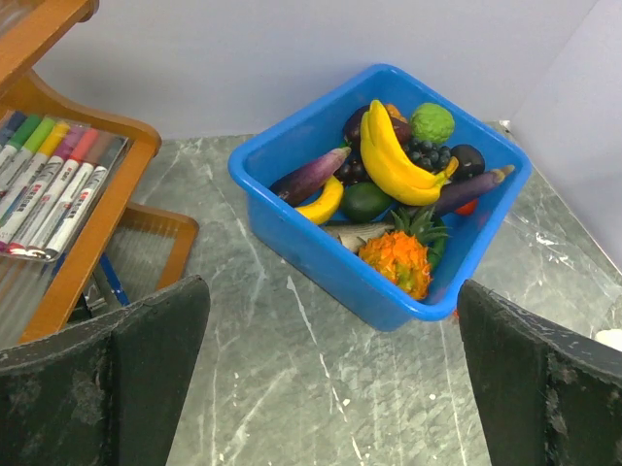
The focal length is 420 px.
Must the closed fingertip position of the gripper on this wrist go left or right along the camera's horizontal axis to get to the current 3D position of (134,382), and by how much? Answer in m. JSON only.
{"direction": "left", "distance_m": 0.048}

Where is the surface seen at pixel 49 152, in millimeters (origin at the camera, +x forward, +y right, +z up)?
(388, -229, 71)

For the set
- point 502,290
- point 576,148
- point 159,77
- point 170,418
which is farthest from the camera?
point 576,148

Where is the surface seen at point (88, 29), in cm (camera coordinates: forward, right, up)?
(51.3, -25.9, 23.9)

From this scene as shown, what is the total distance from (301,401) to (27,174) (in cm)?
34.4

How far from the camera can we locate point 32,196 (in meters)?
0.36

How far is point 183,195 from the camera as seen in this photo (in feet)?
1.98

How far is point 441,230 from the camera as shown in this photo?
59.6 centimetres

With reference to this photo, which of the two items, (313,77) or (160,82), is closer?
(160,82)

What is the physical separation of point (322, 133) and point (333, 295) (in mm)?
245

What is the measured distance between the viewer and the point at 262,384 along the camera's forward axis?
1.554ft

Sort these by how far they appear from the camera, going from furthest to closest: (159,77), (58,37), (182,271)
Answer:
(159,77)
(182,271)
(58,37)

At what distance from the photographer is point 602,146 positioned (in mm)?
764

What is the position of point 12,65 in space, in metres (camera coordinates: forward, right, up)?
(0.270, -0.181, 0.102)

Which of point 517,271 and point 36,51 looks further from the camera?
point 517,271

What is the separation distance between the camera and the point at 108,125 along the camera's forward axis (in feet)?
1.38

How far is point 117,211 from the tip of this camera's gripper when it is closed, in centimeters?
29.4

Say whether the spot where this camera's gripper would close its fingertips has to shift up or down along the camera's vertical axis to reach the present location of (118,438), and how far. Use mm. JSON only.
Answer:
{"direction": "down", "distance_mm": 26}

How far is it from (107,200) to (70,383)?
13.32 inches

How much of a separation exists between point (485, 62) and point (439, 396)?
24.31 inches

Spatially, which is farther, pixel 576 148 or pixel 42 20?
pixel 576 148

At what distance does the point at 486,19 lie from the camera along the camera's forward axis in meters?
0.69

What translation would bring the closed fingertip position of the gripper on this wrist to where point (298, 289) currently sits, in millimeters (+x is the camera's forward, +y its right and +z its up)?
(406, -22, -56)

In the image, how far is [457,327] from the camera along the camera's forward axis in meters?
0.57

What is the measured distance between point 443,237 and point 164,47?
0.46m

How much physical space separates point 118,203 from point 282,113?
38.9cm

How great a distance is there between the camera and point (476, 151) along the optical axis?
0.66m
